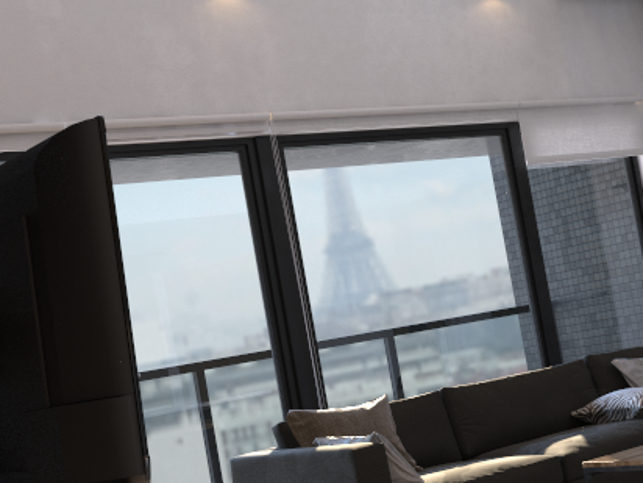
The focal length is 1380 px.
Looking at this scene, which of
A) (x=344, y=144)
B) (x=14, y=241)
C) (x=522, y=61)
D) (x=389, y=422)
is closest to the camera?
(x=14, y=241)

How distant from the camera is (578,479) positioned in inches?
234

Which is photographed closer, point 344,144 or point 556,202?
point 344,144

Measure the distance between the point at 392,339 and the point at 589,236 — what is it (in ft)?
5.15

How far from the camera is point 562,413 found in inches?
268

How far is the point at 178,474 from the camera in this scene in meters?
6.37

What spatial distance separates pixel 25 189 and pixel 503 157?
16.4 feet

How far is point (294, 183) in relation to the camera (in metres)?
6.95

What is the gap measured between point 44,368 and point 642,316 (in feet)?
18.7

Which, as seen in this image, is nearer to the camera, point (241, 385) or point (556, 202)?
point (241, 385)

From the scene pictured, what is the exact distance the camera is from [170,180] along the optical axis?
21.6ft

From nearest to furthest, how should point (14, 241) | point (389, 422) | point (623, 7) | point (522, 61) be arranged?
point (14, 241) < point (389, 422) < point (522, 61) < point (623, 7)

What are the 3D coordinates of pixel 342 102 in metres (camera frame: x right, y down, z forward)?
(0.11, -0.71, 7.08)

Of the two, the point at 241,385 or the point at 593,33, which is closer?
the point at 241,385

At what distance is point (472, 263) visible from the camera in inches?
294

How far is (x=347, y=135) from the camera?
7126 mm

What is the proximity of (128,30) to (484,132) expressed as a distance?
214 cm

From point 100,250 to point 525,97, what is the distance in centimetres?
522

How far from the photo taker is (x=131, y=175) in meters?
6.49

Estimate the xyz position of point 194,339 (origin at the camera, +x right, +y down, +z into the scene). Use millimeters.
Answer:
(-581, 456, 6520)

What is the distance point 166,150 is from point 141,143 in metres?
0.14

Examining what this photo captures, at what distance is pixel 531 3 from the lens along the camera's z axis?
7.90 m

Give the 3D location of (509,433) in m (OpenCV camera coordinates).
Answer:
(0.90, 0.93, 6.60)
